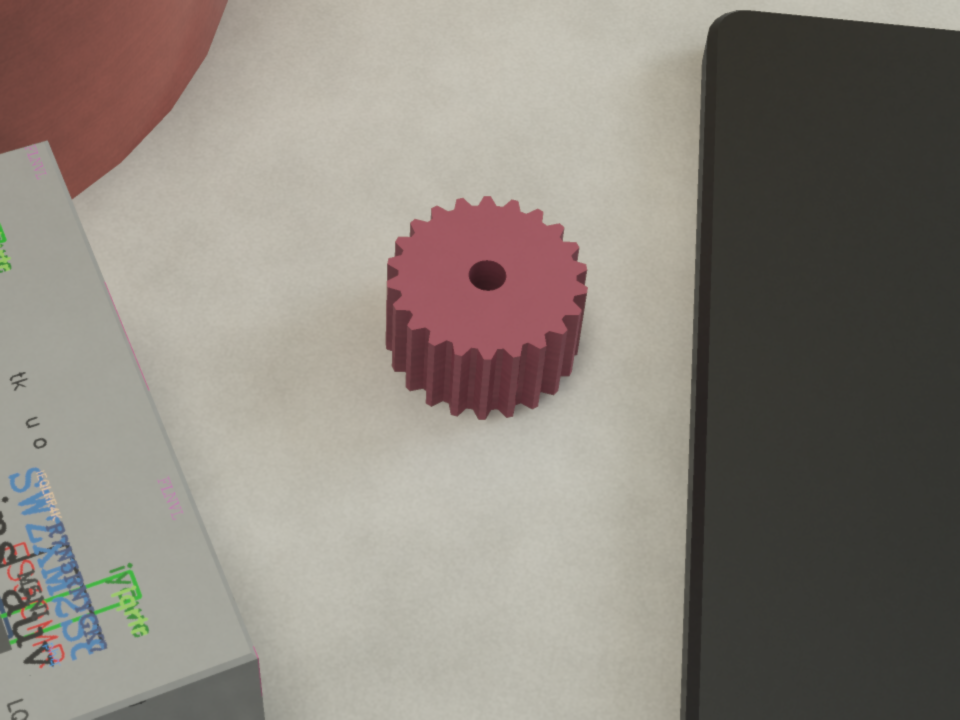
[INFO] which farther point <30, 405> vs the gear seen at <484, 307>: The gear seen at <484, 307>.
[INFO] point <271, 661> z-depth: 34.8 cm.
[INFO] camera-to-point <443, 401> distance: 38.0 cm.
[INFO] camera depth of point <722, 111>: 40.8 cm.
